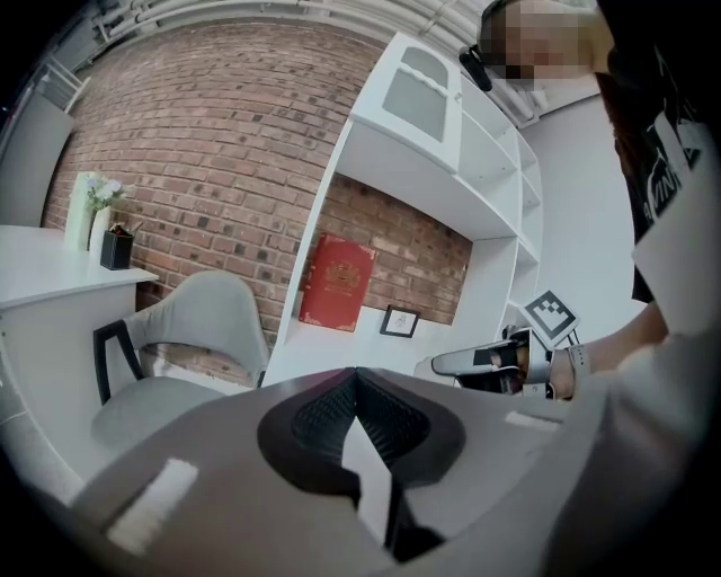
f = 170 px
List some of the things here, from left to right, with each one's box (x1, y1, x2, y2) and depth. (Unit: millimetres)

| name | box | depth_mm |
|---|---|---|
| red book | [300, 233, 376, 332] | 503 |
| white cabinet | [457, 113, 520, 229] | 580 |

